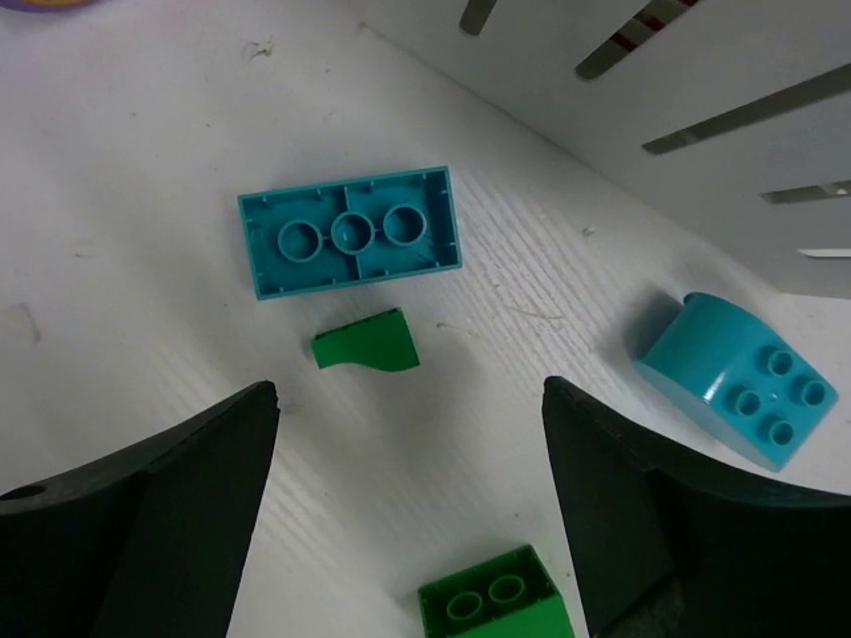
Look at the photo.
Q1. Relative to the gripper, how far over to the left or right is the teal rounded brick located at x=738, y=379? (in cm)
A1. 10.3 cm to the right, more or less.

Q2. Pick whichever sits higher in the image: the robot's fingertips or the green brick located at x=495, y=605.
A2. In the image, the robot's fingertips appear higher than the green brick located at x=495, y=605.

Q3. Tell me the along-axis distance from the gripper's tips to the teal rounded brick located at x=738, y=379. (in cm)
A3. Approximately 1.0 cm.

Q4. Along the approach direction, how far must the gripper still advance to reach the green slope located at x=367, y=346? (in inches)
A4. About 0.9 in, forward only.

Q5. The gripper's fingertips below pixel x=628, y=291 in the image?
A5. Yes.

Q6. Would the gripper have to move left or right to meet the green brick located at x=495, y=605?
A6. Right, judging by the image.

